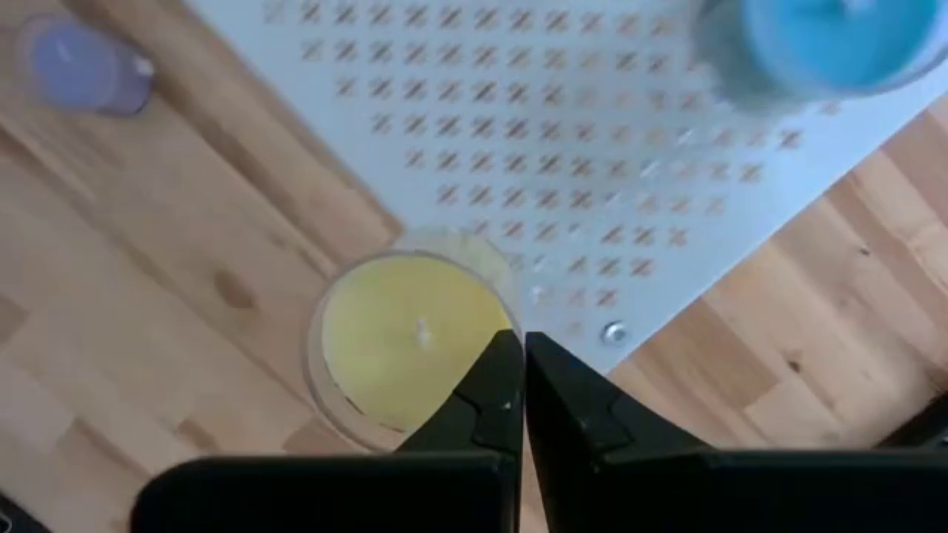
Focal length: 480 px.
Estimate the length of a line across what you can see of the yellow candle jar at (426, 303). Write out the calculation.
True size ≈ 7.5 cm
Edge pixels: (321, 409), (488, 243)
Size in pixels = sqrt((488 - 321)^2 + (409 - 243)^2) = 235 px
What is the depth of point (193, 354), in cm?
34.4
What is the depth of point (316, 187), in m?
0.319
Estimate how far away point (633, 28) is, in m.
0.153
